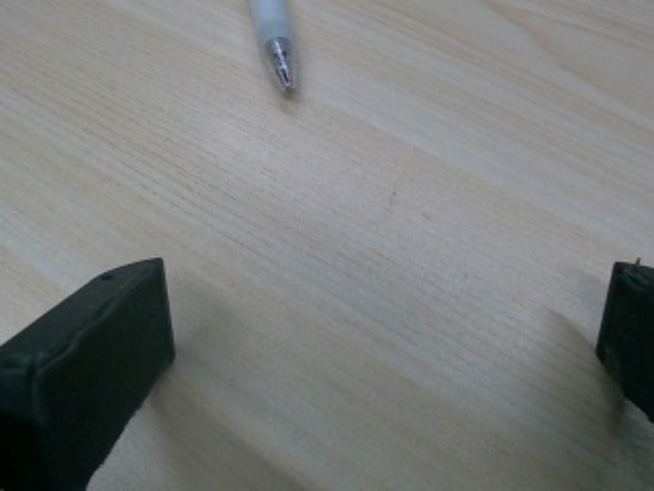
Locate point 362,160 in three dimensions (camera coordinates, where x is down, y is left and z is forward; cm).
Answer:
(-2.3, -1.0, 12.2)

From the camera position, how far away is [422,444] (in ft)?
0.297

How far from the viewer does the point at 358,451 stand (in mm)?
91

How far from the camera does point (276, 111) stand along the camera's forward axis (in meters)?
0.131

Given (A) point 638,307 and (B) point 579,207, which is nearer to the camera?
(A) point 638,307

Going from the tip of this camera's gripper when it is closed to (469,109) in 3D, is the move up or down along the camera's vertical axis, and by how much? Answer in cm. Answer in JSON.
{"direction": "up", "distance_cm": 4.7}

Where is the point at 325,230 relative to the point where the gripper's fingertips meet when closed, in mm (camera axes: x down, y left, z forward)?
(-10, 14, 1)

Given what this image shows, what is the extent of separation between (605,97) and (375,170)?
7.6 centimetres

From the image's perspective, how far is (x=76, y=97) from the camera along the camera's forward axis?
13.6cm

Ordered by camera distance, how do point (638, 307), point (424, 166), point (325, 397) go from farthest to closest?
point (424, 166) → point (325, 397) → point (638, 307)

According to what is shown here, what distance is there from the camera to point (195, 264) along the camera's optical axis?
0.362 ft

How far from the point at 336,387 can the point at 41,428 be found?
56mm

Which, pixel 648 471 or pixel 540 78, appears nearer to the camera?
pixel 648 471

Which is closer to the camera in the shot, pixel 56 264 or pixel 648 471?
pixel 648 471

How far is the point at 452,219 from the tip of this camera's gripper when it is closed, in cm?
2.3

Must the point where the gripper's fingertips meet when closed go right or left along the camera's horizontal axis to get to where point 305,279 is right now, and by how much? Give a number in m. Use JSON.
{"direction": "left", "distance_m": 0.018}

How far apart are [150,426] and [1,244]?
0.062 metres

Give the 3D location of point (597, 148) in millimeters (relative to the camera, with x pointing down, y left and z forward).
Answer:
(-27, -77, 122)

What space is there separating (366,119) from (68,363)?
9.8 centimetres

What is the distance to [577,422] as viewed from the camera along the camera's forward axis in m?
0.091

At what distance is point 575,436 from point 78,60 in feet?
0.564

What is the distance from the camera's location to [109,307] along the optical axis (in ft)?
0.221

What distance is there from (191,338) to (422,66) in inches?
4.11

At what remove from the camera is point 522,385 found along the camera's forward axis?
0.095m

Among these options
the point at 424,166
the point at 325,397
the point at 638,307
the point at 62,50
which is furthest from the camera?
the point at 62,50

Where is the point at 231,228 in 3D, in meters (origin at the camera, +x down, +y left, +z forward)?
(-0.004, 0.024, 0.114)

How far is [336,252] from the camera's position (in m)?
0.110
